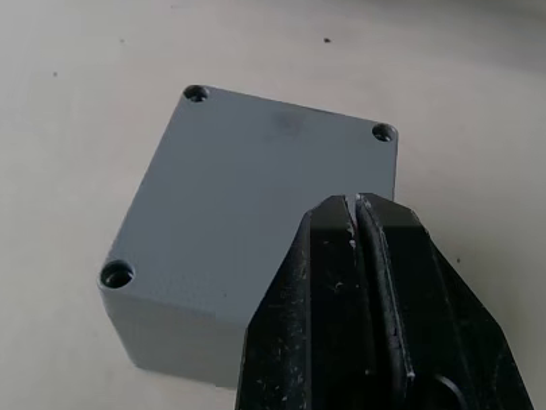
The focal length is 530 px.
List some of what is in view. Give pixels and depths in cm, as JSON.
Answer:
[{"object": "lidded box", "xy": [250, 229], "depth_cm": 14.5}]

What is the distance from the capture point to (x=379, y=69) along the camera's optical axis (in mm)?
267

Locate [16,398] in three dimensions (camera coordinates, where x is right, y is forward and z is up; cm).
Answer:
(-7.7, 16.8, -5.8)

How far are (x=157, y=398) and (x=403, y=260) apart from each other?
0.125 meters

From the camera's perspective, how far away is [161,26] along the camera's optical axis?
0.275m

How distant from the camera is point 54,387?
170mm

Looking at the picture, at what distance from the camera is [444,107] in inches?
10.02

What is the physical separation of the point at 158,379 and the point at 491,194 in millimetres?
152

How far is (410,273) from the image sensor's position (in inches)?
2.67

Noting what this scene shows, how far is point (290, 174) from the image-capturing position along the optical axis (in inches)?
6.16

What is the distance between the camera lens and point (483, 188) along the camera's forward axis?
22.7 cm

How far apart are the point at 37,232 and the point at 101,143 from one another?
0.047 m

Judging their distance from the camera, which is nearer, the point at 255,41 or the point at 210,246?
the point at 210,246

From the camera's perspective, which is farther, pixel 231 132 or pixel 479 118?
pixel 479 118

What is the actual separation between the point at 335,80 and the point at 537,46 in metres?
0.127

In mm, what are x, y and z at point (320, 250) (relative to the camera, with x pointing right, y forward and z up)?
(7, 73, -6)

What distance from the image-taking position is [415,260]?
7.0cm

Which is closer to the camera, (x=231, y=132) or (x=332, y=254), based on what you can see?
(x=332, y=254)
